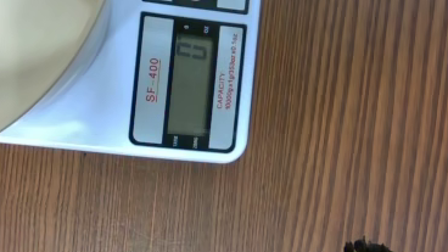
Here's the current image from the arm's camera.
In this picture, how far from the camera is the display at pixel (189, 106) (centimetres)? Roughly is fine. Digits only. 20
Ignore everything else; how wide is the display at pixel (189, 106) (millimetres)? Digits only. 21
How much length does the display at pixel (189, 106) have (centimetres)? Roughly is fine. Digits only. 5
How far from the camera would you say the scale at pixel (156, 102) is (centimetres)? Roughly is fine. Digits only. 20
